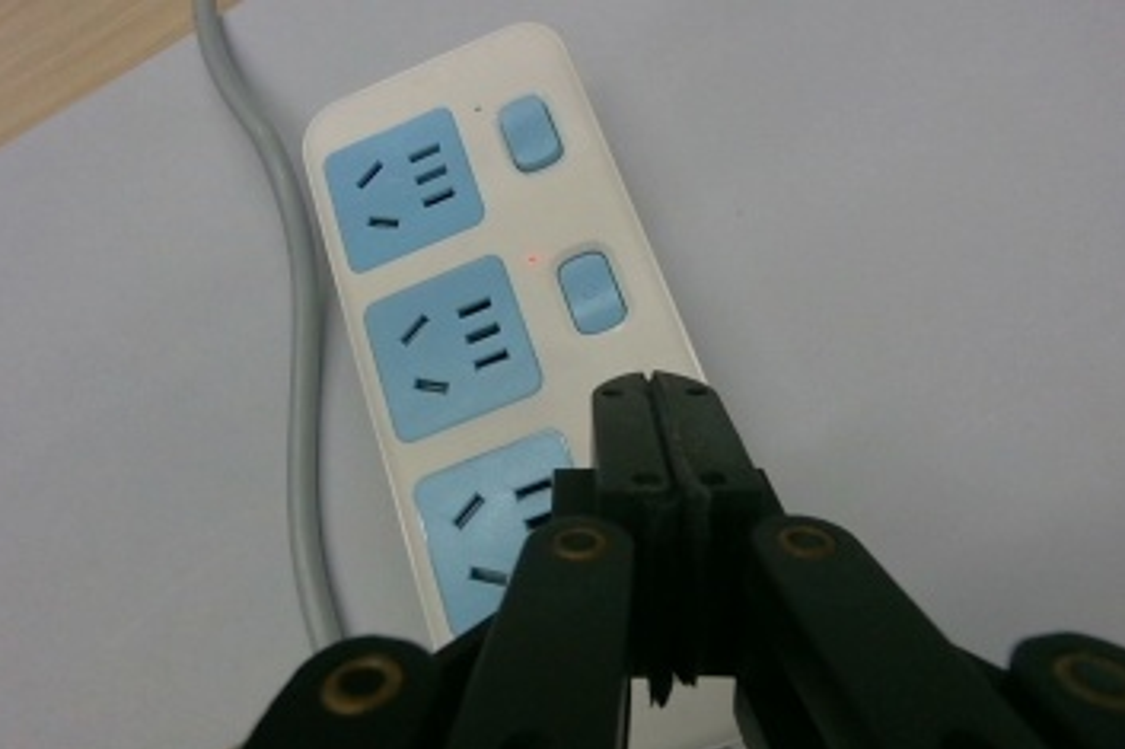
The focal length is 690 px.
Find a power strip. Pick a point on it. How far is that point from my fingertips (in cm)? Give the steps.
Where the fingertips would meet: at (651, 428), depth ≈ 11.4 cm
Power strip: at (505, 298), depth ≈ 15.2 cm
Forward = object depth − fingertip depth = 15.2 − 11.4 = 3.8 cm
Right of the fingertips ≈ -2.9 cm
Down from the fingertips ≈ -2.6 cm
Distance = √(forward² + right² + down²) = √(3.8² + (-2.9)² + (-2.6)²) = 5.4 cm
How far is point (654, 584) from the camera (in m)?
0.081
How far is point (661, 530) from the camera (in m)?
0.080
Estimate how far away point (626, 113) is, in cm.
19.1
